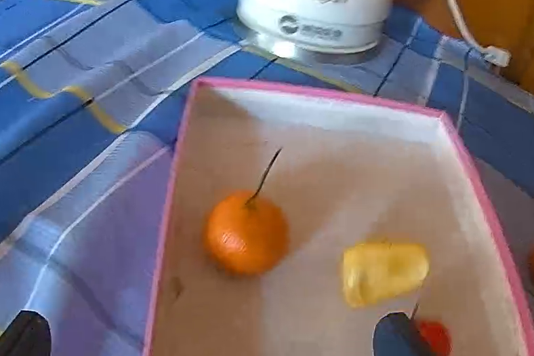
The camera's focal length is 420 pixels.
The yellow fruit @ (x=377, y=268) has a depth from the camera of 7.1 inches.
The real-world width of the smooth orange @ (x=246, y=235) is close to 1.6 inches.
